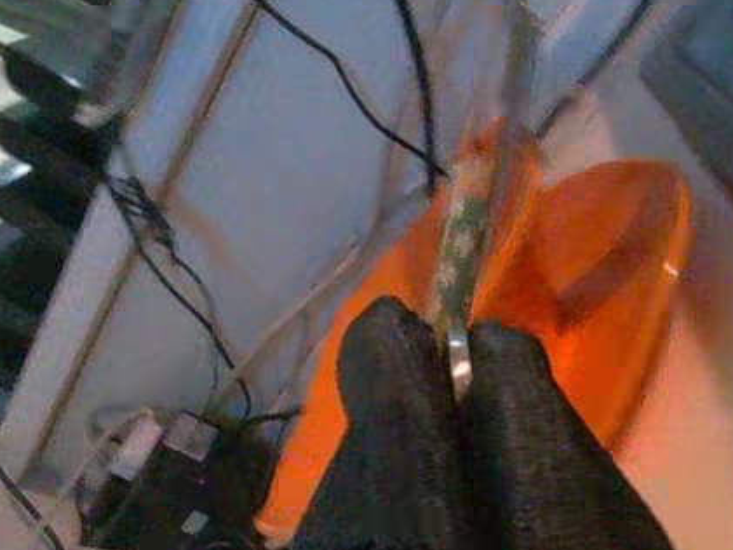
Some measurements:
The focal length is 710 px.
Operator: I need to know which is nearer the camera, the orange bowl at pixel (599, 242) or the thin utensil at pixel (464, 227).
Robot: It's the thin utensil.
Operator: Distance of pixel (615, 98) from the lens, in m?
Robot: The depth is 0.371 metres.
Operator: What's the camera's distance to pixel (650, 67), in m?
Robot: I'd estimate 0.347 metres.
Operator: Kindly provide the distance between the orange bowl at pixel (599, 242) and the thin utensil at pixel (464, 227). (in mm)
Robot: Approximately 190 millimetres.
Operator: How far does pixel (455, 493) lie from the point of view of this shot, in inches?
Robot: Maybe 2.4 inches.
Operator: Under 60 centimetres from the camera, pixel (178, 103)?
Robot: yep
